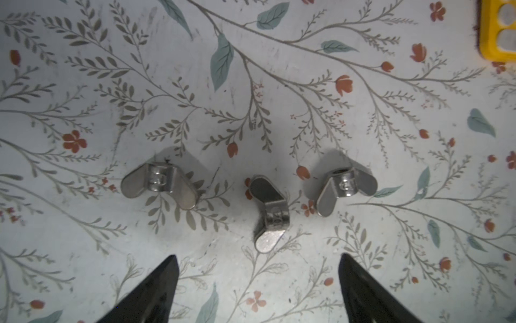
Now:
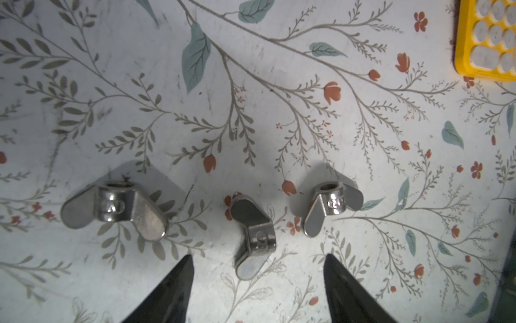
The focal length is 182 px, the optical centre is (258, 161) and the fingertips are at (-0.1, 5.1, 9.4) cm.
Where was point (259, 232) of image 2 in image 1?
[275, 208]
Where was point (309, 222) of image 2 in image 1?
[321, 203]
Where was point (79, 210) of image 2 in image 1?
[134, 182]
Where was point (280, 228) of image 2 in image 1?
[295, 209]
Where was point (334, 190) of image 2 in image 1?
[345, 173]
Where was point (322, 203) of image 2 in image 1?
[333, 186]
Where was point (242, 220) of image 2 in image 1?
[260, 198]
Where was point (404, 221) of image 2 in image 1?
[426, 211]
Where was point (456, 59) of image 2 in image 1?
[481, 45]
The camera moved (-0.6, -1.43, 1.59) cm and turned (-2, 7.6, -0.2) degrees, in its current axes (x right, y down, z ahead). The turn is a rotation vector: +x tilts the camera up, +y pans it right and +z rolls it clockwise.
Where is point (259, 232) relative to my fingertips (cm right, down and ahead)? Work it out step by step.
Same point in image 1: (275, 208)
Lens distortion: small
Corrected for the turn = (275, 208) rotated by (2, -7.6, 0.2) degrees = (251, 201)
Shift in y = 201 - 232 = -31 px
Pixels from centre = 201 - 161 = 40 px
Depth = (focal length × move down - pixels from centre × move ahead) / shift = (182 × (-1.43) - 40 × 1.59) / (-31) = (-260.26 - 63.6) / (-31) = -323.86 / (-31) = 10.4 cm
Right of the camera ≈ 0.1 cm
Down from the camera ≈ 3.9 cm
Offset = (right, down, depth) - fingertips = (0.1, 3.9, 10.4) - (-0.1, 5.1, 9.4) = (0.2, -1.2, 1.0) cm
Would closing now pinch that exact spot? no
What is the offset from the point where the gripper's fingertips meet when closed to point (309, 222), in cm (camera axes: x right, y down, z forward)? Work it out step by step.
Same point in image 1: (321, 203)
Lens distortion: small
Corrected for the turn = (321, 203) rotated by (2, -7.6, 0.2) degrees = (295, 195)
Shift in y = 195 - 222 = -27 px
Pixels from centre = 195 - 161 = 34 px
Depth = (focal length × move down - pixels from centre × move ahead) / shift = (182 × (-1.43) - 34 × 1.59) / (-27) = (-260.26 - 54.06) / (-27) = -314.32 / (-27) = 11.6 cm
Right of the camera ≈ 3.3 cm
Down from the camera ≈ 3.7 cm
Offset = (right, down, depth) - fingertips = (3.3, 3.7, 11.6) - (-0.1, 5.1, 9.4) = (3.4, -1.4, 2.2) cm
Would closing now pinch that exact spot? no
